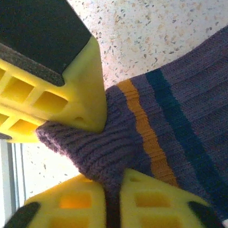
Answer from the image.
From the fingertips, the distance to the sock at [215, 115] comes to 6.0 cm.
